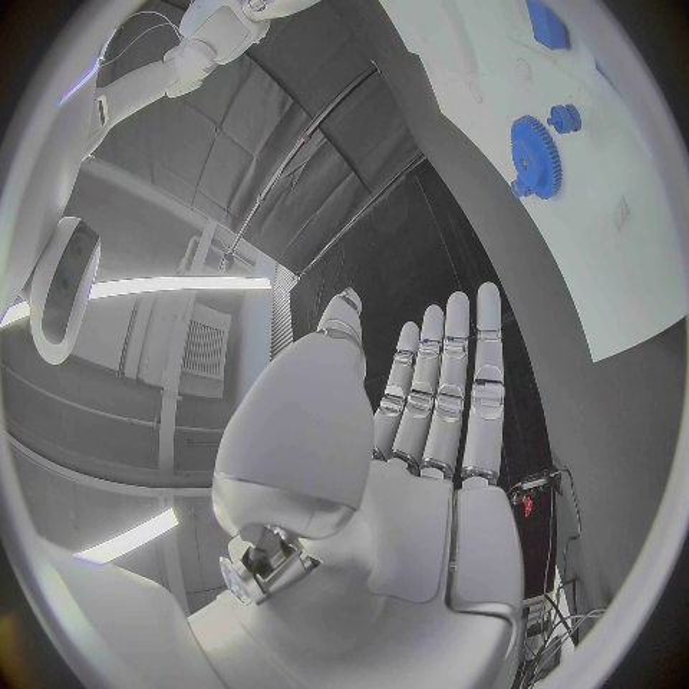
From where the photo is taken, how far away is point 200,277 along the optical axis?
4.041 feet

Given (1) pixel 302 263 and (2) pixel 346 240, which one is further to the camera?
(1) pixel 302 263

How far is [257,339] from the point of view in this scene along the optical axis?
1.799m

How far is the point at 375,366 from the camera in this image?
86.3cm

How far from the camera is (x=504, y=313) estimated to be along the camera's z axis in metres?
0.587

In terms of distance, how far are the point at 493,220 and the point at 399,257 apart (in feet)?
1.937

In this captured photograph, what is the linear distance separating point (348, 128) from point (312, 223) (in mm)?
533

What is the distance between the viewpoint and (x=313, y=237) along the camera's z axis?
49.19 inches

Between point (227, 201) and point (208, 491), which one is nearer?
point (227, 201)

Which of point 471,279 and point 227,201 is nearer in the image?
point 471,279

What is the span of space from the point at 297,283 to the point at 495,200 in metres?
1.274

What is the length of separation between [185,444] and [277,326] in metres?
1.275

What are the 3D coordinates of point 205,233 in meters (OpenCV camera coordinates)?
(-1.657, -1.068, 1.775)

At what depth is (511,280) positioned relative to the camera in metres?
0.292

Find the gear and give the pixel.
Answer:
(536, 151)

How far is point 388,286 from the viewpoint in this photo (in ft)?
2.843

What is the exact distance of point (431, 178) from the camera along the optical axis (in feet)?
2.551

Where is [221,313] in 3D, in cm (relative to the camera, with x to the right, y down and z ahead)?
(-133.5, -28.7, 180.3)
